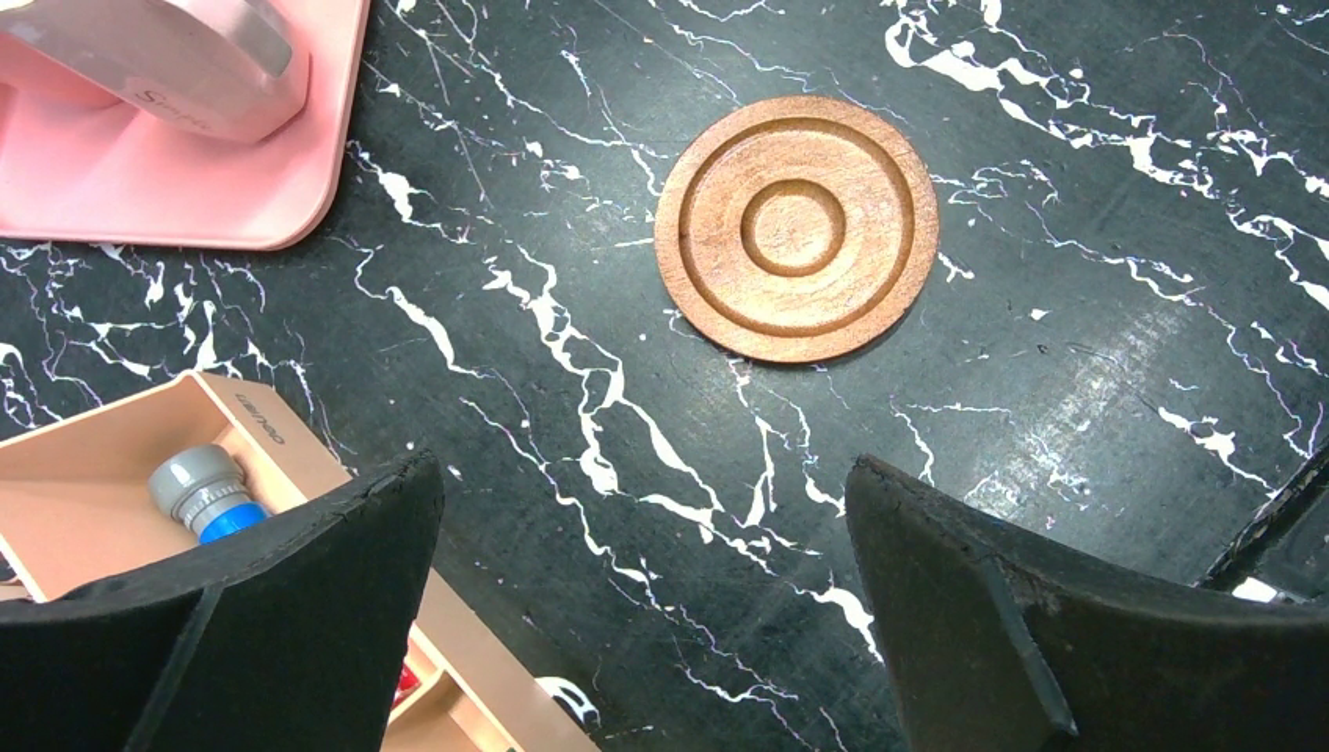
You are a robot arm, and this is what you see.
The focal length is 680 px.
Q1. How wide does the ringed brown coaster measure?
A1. 0.108 m.

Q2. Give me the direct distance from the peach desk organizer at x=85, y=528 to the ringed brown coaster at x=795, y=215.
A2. 0.294 m.

